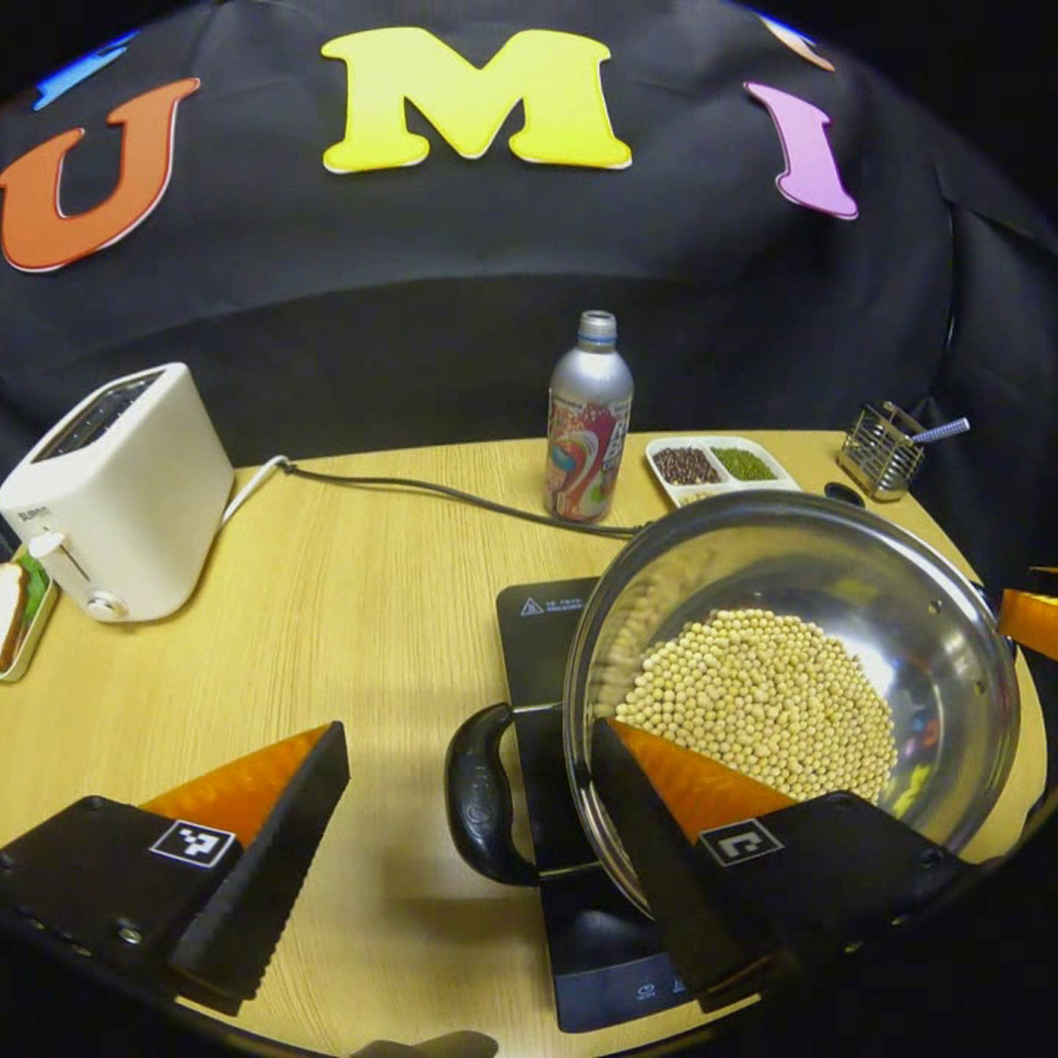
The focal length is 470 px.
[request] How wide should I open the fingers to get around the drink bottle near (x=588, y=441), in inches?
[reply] 2.3 inches
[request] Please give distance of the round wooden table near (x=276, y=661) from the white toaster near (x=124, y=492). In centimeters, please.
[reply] 17.2 centimeters
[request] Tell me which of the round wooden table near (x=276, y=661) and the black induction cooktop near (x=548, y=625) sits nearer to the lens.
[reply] the black induction cooktop
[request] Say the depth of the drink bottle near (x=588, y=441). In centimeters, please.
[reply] 31.9 centimeters
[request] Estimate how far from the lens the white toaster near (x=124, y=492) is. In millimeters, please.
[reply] 254 millimeters
